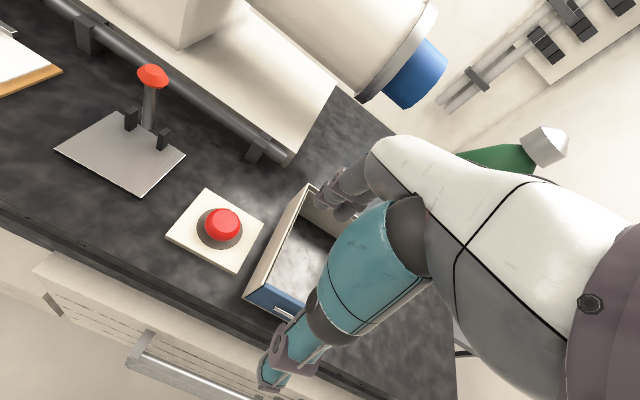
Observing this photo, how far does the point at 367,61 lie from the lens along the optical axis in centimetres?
69.0

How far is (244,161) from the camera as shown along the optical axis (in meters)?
0.782

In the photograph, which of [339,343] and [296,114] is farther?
[296,114]

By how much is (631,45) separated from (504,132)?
0.983 meters

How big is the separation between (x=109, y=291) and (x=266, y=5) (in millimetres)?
764

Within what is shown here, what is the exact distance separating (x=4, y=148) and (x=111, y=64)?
33.2cm

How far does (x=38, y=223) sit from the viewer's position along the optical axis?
49.3 centimetres

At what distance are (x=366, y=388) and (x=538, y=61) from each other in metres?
3.028

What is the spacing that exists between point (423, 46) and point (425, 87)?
10.4 centimetres

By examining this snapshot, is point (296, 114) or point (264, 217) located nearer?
point (264, 217)

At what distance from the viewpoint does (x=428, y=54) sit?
2.367 feet

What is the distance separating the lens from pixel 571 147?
2.008 meters

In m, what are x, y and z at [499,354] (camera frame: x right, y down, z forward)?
(0.044, 0.037, 0.065)

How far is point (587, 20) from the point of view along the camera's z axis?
2087 millimetres

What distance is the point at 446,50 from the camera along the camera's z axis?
258.5 centimetres

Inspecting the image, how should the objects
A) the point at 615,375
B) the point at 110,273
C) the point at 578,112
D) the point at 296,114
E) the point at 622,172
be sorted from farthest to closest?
the point at 578,112 → the point at 622,172 → the point at 296,114 → the point at 110,273 → the point at 615,375

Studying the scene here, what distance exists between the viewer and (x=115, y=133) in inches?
23.80

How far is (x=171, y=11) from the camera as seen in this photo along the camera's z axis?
666mm

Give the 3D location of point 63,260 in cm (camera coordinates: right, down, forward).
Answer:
(-52.7, 12.4, 55.1)

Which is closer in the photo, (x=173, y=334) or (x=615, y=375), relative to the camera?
(x=615, y=375)

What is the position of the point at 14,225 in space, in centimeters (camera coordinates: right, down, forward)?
(-58.0, 4.8, 50.9)

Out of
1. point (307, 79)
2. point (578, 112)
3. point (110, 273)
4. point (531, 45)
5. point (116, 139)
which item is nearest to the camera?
point (110, 273)

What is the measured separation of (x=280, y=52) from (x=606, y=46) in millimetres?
2849
